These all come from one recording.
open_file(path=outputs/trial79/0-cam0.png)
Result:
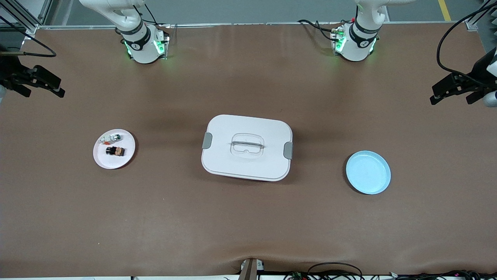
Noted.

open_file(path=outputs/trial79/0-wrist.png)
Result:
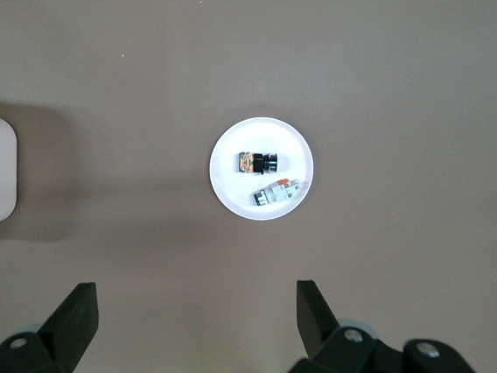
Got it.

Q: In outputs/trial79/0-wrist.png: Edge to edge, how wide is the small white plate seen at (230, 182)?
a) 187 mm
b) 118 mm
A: a
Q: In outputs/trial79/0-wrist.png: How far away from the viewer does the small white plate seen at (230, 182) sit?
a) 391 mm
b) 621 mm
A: b
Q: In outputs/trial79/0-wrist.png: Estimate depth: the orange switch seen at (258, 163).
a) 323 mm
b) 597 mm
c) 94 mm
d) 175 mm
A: b
